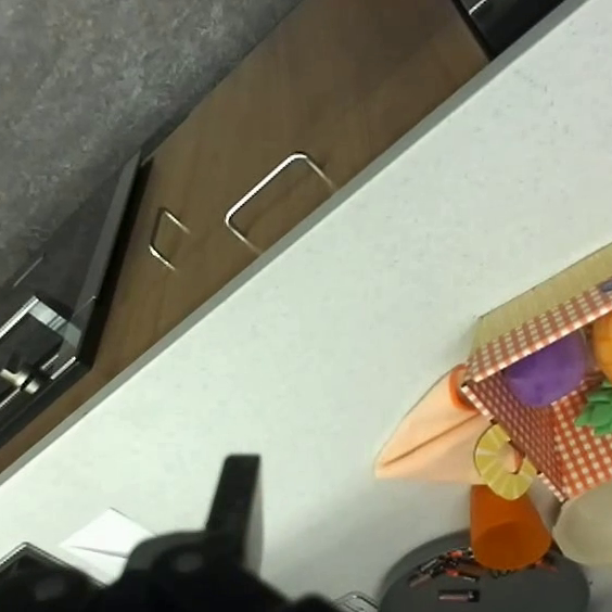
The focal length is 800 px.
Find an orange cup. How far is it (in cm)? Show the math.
Location: (509, 535)
Edge pixels: (470, 527), (546, 527)
Size in the image = 546 - 470 = 76 px
Actual size: about 7.5 cm
Depth = focal length * actual size / size in the image = 800 * 7.5 / 76 = 78.9 cm
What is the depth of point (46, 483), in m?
0.830
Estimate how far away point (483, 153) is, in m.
0.617
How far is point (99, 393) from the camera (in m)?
0.787
